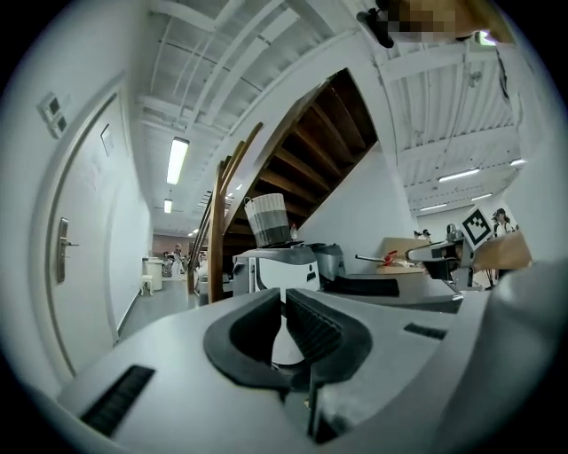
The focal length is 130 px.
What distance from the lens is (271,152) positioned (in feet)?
3.624

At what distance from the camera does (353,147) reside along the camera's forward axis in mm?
1581

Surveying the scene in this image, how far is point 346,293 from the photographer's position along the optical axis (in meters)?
0.524

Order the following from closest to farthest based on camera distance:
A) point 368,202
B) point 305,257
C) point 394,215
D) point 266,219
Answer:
point 305,257, point 266,219, point 394,215, point 368,202

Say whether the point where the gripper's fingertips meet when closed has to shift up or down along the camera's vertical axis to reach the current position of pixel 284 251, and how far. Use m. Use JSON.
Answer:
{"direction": "down", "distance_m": 0.132}

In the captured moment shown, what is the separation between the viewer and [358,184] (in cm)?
177.3

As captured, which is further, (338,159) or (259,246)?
(338,159)

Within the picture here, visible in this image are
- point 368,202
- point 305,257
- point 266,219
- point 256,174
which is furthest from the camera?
point 368,202

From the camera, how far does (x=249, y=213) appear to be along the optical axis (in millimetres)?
1155

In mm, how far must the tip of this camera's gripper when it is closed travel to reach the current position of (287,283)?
797

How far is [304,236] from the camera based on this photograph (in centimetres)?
226.0

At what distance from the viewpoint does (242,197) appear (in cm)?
134.5

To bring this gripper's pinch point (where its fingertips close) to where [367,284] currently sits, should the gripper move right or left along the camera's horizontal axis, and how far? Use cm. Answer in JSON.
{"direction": "right", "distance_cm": 42.3}

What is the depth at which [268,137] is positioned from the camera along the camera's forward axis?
4.329 ft

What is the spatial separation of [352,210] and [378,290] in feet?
5.066

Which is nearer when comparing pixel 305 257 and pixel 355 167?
pixel 305 257

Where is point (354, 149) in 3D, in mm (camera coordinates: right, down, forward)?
(1015, -1077, 1615)

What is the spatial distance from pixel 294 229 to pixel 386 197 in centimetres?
138.9

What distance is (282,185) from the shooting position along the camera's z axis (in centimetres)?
148.6

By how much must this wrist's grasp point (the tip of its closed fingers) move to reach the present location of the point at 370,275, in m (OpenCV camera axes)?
(0.578, 0.284, 0.662)

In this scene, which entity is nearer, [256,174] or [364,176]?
[256,174]

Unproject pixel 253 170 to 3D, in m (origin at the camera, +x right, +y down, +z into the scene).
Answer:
(-0.293, -0.543, 1.259)

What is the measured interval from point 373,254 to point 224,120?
2.517m

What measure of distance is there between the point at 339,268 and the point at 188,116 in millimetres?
2251

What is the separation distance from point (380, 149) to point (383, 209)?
0.939 meters

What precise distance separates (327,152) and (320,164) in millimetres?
181

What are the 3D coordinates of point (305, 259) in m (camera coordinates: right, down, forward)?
(0.169, 0.254, 0.964)
